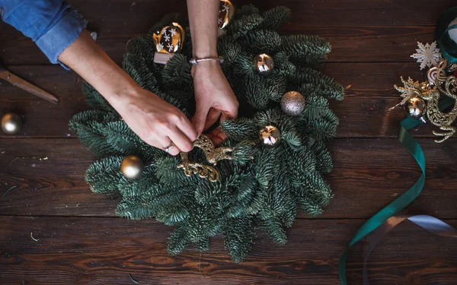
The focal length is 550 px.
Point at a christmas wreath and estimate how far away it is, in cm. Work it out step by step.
Position in the image: (250, 151)
Edge pixels: (97, 192), (337, 83)
Apparent size = √((337 − 97)² + (192 − 83)²) = 264 px
Actual size ≈ 49.0 cm
Depth = focal length × actual size ÷ apparent size = 550 × 49.0 ÷ 264 = 102.1 cm
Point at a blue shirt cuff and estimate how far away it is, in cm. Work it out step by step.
Position in the image: (61, 35)
Edge pixels: (45, 54), (79, 14)
Apparent size = √((79 − 45)² + (54 − 14)²) = 52 px
Actual size ≈ 8.6 cm
Depth = focal length × actual size ÷ apparent size = 550 × 8.6 ÷ 52 = 91.0 cm
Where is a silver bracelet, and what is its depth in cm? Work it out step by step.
Position in the image: (206, 59)
Edge pixels: (189, 61), (223, 58)
Apparent size = √((223 − 189)² + (61 − 58)²) = 34 px
Actual size ≈ 6.3 cm
Depth = focal length × actual size ÷ apparent size = 550 × 6.3 ÷ 34 = 101.9 cm
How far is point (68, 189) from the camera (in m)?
1.145
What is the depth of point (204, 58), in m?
1.006
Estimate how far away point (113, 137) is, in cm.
100.4
